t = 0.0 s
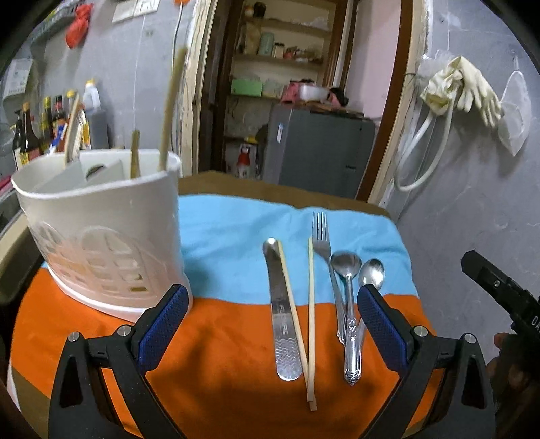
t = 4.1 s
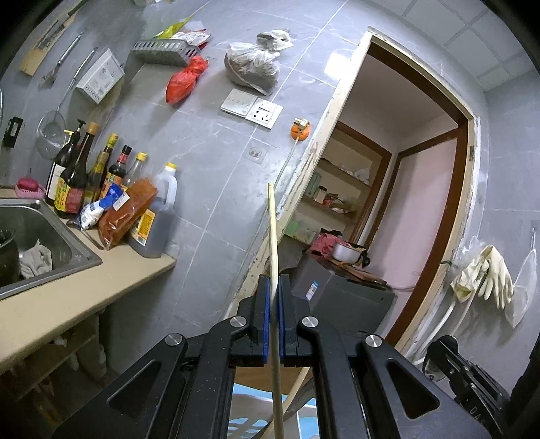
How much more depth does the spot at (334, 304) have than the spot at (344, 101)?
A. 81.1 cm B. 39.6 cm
B
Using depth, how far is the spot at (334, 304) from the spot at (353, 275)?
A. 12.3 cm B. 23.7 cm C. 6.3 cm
B
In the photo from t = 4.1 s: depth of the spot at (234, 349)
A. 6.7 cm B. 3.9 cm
A
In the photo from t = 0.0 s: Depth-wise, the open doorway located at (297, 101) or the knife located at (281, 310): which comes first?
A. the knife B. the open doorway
A
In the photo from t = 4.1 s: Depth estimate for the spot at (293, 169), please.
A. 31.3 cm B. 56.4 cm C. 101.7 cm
B
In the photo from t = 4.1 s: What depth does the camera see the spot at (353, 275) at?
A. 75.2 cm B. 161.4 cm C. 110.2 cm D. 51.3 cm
C
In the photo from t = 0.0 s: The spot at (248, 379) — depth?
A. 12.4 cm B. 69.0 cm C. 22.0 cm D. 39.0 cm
A
